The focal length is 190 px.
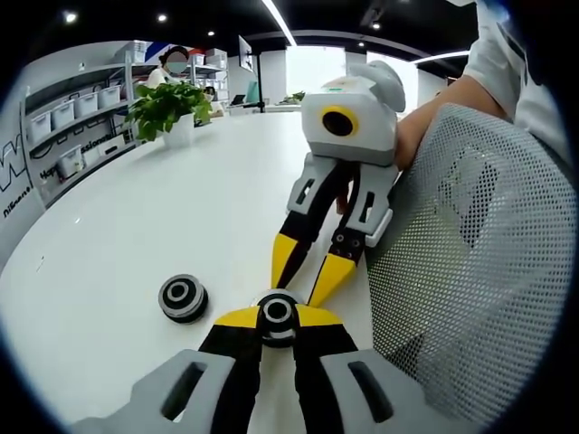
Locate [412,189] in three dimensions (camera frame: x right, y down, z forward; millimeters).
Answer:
(132, -34, 170)

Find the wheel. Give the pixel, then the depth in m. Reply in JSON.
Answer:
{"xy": [279, 313], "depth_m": 0.125}

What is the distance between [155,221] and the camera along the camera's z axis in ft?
0.79

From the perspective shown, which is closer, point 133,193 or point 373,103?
point 373,103

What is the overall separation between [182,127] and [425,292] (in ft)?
2.69

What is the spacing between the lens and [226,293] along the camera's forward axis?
0.15 m

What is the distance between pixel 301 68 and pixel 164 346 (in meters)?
5.63

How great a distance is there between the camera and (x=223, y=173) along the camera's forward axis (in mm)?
365

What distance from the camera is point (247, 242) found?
20.4 cm

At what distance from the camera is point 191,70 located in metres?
2.19

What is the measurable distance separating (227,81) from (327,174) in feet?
15.92

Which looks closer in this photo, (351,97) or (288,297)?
(351,97)

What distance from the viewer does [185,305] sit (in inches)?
4.77

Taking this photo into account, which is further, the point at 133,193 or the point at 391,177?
the point at 133,193

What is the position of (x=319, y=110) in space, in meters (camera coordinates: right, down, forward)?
(0.022, -0.075, 0.113)

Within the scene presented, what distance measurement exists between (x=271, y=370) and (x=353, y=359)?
0.07m

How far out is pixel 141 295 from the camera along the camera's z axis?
0.14 m

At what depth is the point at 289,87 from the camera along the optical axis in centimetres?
418.2
